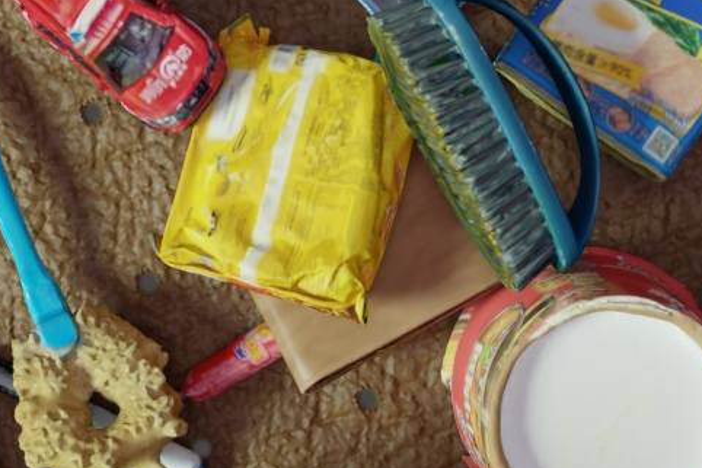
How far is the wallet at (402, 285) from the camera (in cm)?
64.0
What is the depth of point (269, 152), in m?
0.599
